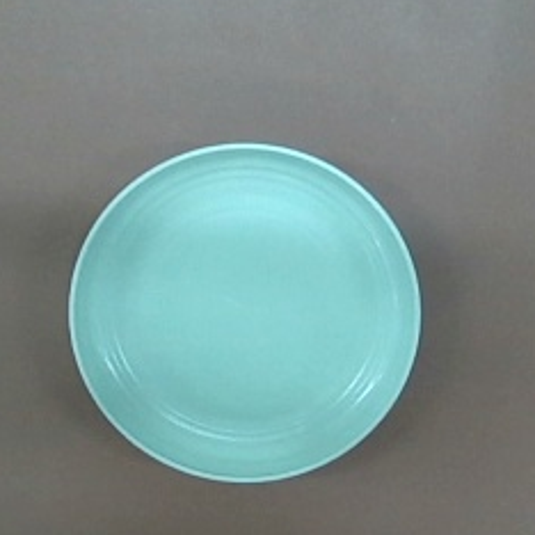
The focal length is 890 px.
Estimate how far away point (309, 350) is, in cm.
52.3
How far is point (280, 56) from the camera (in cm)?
48.8
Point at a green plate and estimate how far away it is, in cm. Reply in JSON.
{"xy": [245, 300], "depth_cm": 51.6}
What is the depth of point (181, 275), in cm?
51.2
